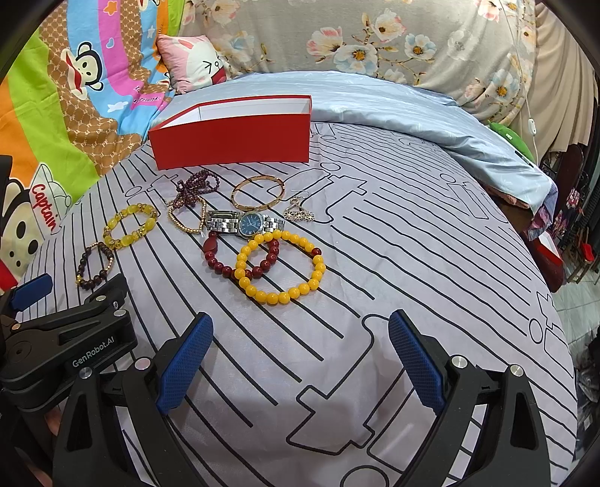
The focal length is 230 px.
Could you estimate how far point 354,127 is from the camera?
0.41 meters

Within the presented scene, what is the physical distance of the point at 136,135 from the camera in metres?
0.40

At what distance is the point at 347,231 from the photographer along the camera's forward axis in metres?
0.20

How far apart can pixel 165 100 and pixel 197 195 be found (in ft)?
2.06

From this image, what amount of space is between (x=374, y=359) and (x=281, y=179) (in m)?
0.20

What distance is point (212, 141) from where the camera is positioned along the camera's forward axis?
0.852ft

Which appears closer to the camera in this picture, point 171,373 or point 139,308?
point 171,373

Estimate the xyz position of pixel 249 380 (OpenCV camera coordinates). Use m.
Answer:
(-0.028, 0.070, 0.112)

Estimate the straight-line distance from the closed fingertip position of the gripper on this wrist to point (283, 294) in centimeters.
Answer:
2.4

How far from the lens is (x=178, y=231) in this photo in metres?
0.20

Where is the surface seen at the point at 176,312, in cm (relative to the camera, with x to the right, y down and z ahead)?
(-8.6, 4.1, 14.0)

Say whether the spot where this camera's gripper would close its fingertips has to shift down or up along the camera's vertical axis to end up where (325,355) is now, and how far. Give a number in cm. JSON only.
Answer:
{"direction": "down", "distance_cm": 2.3}

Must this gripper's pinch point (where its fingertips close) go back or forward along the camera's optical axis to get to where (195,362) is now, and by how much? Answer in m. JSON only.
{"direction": "back", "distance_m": 0.039}

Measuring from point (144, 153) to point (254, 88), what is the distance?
47.6 centimetres

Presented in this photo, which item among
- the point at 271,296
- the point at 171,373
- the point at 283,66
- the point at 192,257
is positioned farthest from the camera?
the point at 283,66

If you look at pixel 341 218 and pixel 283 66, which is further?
pixel 283 66

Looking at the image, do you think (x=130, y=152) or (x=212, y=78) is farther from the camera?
(x=212, y=78)

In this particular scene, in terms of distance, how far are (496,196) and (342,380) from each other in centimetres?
59.7

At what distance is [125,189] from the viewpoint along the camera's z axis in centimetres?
25.4

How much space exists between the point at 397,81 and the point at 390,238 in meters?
1.21

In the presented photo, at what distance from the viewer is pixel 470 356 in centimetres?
11.5

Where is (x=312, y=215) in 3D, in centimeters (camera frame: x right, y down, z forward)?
(1.0, -3.3, 21.0)

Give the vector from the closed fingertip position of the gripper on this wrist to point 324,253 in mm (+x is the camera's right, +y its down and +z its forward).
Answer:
(17, -36, 50)

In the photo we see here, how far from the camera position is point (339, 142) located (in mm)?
342

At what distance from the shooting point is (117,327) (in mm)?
80

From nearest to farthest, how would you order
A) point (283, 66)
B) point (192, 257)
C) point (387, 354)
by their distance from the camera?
1. point (387, 354)
2. point (192, 257)
3. point (283, 66)

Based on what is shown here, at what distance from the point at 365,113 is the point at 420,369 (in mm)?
475
